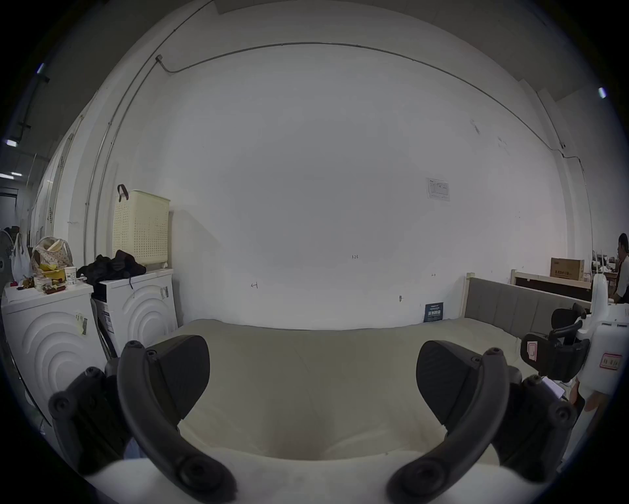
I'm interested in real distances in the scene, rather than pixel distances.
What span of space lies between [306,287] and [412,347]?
0.713 m

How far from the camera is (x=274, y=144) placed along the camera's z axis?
1.129m

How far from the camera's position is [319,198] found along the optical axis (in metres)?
1.137

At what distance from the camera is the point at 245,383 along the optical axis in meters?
0.543

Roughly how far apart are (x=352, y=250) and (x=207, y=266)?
98.5 cm

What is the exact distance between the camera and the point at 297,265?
114.5cm

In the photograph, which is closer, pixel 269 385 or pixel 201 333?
pixel 269 385

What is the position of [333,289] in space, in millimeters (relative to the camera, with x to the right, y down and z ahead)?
(118, 230, 1146)

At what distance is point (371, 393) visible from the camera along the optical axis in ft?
1.668

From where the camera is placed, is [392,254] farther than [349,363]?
Yes

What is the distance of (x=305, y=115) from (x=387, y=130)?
0.614 meters

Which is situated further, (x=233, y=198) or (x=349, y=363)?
(x=233, y=198)

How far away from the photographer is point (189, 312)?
1.145 m

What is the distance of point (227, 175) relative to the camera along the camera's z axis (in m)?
1.135

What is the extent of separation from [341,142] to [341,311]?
113.3 cm

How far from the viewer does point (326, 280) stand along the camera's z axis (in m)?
1.146

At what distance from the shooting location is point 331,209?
1.138 m

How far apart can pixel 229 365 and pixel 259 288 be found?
565 millimetres

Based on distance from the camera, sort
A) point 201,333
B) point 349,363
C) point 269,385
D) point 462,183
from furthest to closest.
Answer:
point 462,183, point 201,333, point 349,363, point 269,385

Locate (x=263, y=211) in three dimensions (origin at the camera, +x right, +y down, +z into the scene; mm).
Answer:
(-331, -262, 1140)

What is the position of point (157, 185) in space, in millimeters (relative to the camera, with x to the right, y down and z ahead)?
(-1338, -574, 1134)

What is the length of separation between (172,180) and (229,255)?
83.8 centimetres

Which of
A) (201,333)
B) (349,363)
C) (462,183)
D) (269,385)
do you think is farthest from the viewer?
(462,183)
